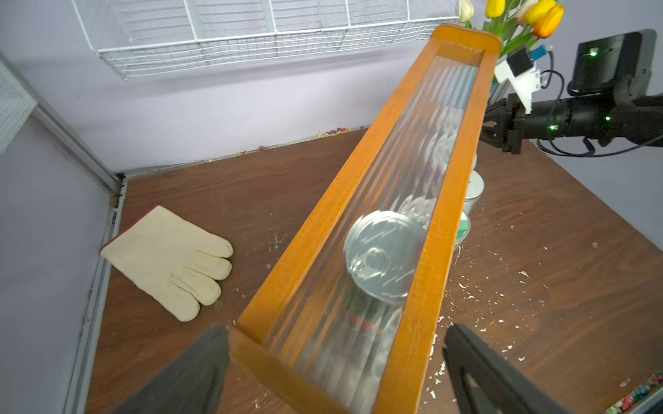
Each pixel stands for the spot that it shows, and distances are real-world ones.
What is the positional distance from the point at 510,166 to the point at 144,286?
0.880m

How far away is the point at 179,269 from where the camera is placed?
1.403ft

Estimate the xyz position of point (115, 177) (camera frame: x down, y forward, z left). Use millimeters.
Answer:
(-61, 566, 533)

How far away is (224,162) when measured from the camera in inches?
23.99

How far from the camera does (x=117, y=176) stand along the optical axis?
57.5 centimetres

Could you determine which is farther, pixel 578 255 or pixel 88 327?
pixel 578 255

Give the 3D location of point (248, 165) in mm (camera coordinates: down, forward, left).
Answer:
(-95, 606, 224)

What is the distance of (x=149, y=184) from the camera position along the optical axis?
0.559m

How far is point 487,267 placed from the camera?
1.548 feet

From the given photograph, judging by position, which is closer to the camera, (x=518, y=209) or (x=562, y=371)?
(x=562, y=371)

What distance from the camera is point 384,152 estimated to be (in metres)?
0.195

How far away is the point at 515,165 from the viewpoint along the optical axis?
25.31 inches

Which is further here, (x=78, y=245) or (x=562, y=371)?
(x=78, y=245)

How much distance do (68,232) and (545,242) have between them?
97.3 cm

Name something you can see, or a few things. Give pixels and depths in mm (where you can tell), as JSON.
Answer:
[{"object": "cream glove", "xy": [168, 258], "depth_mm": 440}, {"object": "silver tin", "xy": [384, 254]}]

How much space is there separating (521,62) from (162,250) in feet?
2.223

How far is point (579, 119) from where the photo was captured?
32.6 cm

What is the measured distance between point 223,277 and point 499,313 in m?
0.510
